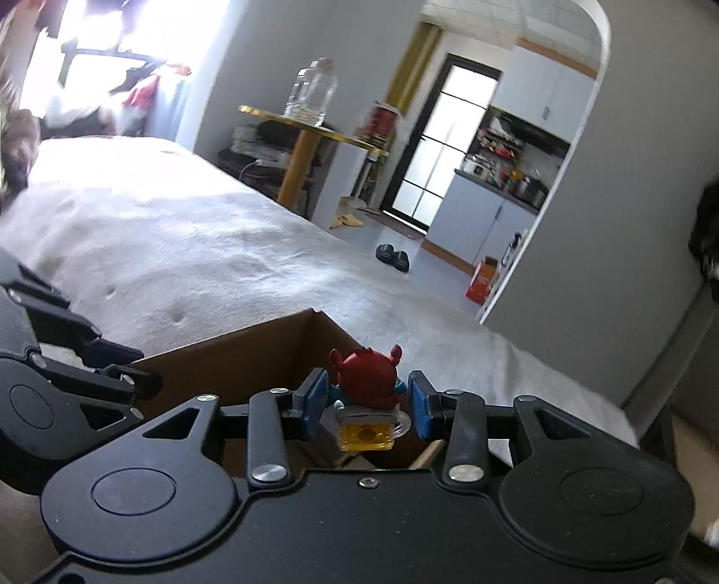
- viewer distance to the surface at <459, 210>: 2.5 meters
- nearest pick (the surface at <517, 117>, the surface at <370, 45>): The surface at <370, 45>
- range to the surface at <115, 97>: 1.5 meters
- Euclidean distance the surface at <115, 97> to the surface at <517, 117>: 3.0 meters
- measured depth of the surface at <102, 246>: 0.4 meters
